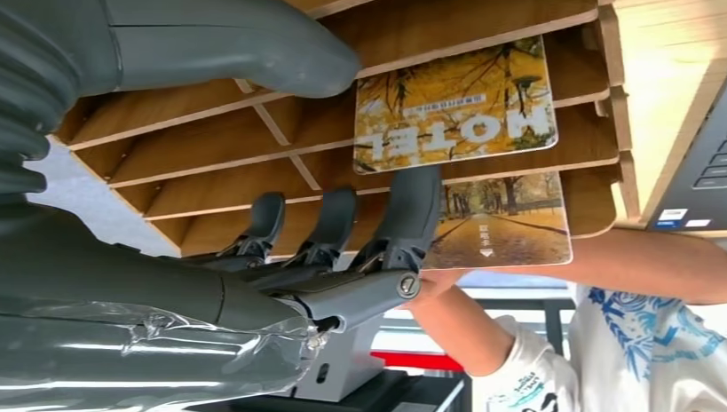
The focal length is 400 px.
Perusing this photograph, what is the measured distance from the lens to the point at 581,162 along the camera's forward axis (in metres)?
0.141

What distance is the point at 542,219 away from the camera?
0.520 ft

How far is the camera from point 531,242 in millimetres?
160

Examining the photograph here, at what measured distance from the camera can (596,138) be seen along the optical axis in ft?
0.466

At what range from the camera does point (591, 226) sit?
0.531 ft

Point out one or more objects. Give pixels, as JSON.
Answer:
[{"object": "hotel card", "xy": [453, 104]}]

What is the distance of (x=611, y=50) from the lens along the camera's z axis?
11.5cm

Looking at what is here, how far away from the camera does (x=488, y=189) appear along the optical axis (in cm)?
16.7

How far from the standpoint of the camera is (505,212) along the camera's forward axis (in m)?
0.164
